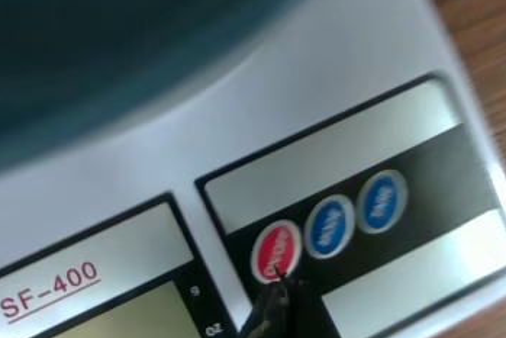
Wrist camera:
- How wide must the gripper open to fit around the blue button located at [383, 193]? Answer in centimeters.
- 1.2 cm
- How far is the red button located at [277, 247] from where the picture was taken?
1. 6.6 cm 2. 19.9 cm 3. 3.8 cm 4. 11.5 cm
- 4
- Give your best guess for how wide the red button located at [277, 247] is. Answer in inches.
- 0.5 in
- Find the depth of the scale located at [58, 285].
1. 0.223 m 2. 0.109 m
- 2
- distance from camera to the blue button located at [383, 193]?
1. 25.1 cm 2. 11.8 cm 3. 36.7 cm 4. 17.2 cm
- 2
